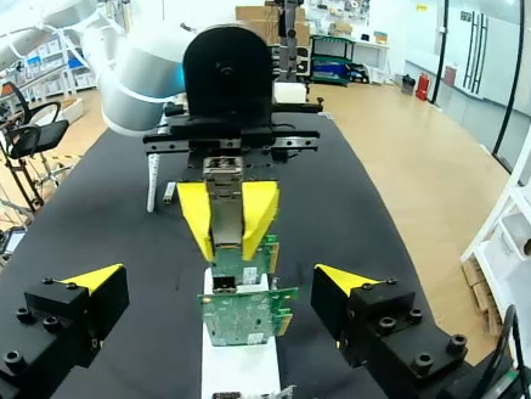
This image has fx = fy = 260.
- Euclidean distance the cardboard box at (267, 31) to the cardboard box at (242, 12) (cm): 42.9
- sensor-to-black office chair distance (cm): 133.8
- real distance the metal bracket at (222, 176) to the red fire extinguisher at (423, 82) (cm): 458.7
